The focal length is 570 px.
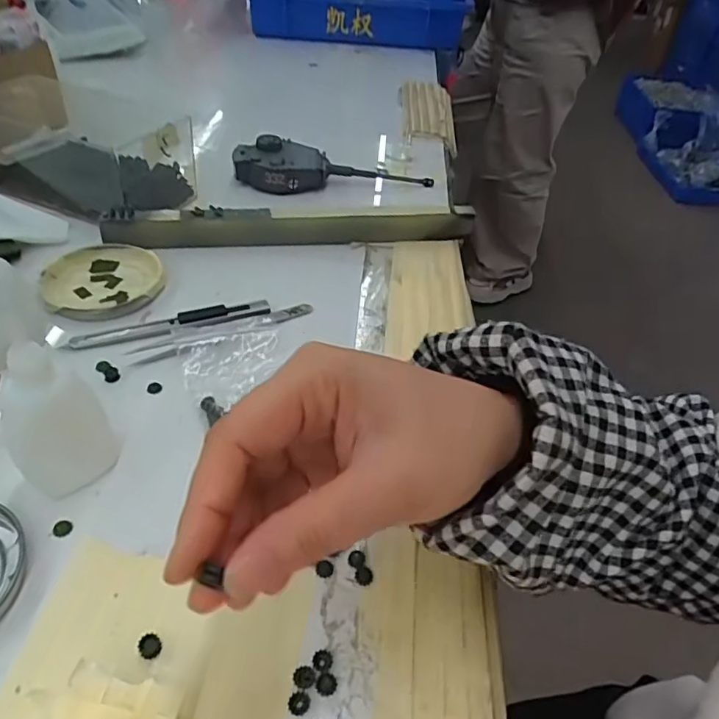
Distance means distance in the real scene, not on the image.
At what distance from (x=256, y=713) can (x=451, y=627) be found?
8.8cm

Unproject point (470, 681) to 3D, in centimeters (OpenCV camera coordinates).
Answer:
(4.6, 13.2, 23.4)

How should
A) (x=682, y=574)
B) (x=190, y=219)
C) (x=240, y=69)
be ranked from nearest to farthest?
1. (x=682, y=574)
2. (x=190, y=219)
3. (x=240, y=69)

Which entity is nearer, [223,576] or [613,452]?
[223,576]

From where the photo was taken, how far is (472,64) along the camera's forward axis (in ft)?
5.218

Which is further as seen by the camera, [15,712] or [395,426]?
[15,712]

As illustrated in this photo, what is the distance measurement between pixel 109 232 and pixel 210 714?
0.343 m

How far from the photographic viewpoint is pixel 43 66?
1.816 ft

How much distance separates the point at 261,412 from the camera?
18.2 centimetres

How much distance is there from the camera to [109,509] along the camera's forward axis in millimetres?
283

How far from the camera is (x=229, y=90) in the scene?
3.615 feet

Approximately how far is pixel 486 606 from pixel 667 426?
0.129 meters

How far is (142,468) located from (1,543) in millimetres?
70

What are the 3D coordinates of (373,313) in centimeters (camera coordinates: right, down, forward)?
(1.0, -3.3, 41.3)

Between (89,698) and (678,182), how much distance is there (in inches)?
113.71

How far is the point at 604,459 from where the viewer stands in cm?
23.6

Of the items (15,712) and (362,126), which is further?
(362,126)

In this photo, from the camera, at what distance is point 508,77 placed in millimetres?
1417

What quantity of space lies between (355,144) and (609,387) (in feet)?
3.388

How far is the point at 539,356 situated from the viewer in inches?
8.48

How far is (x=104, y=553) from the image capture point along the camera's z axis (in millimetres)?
265

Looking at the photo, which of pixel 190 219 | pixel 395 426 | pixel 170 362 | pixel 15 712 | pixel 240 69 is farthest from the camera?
pixel 240 69

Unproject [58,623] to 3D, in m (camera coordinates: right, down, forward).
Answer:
(-0.126, 0.111, 0.239)
